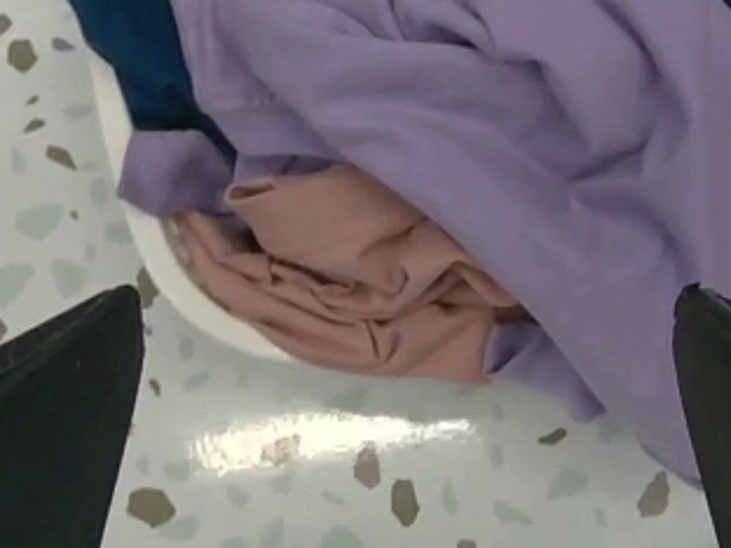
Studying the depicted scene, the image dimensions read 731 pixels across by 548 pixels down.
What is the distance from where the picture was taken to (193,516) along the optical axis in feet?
1.38

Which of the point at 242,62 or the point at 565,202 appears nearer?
the point at 565,202

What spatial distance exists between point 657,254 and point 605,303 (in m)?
0.02

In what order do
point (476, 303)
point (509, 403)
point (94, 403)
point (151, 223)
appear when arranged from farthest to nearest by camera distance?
point (509, 403) → point (151, 223) → point (476, 303) → point (94, 403)

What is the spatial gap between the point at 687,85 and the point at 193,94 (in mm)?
187

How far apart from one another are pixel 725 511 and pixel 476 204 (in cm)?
17.9

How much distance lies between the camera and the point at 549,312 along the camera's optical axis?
0.965 feet

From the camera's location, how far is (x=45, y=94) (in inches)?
18.34

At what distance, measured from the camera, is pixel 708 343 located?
0.13 meters

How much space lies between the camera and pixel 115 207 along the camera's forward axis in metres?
0.45

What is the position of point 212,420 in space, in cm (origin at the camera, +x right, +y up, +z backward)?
(-7.0, -6.6, -43.1)

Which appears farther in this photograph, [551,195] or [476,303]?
[476,303]

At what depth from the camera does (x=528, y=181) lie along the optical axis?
303 mm

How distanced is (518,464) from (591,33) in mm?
222

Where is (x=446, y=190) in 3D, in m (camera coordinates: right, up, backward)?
(0.026, 0.027, -0.298)

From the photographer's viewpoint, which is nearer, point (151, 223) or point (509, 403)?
point (151, 223)

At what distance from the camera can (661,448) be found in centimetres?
33.5

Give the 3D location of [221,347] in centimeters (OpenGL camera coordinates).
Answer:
(-6.7, -3.4, -43.9)

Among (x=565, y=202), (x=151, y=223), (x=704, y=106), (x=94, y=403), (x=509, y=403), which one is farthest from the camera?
(x=509, y=403)

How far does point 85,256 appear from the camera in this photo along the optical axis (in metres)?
0.45

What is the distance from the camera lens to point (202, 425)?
0.43 metres

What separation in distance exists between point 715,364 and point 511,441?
1.019 feet

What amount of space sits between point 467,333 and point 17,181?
24.7 centimetres
